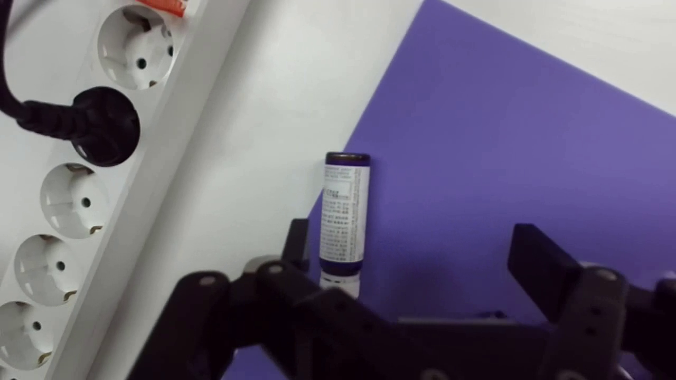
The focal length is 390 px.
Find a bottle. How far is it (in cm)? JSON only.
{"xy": [345, 211], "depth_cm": 20.1}
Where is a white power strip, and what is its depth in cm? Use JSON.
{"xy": [174, 122], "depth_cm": 20.6}
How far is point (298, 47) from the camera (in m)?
0.218
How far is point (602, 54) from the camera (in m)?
0.197
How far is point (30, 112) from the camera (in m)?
0.150
